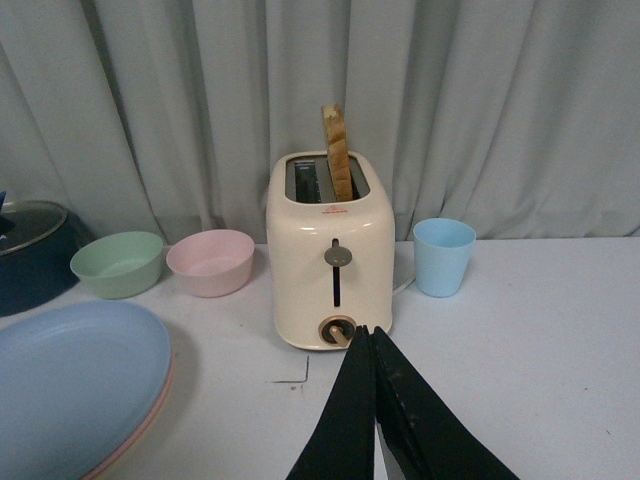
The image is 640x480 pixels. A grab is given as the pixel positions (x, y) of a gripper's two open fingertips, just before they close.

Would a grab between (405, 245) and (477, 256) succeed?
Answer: Yes

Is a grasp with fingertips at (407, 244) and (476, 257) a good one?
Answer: Yes

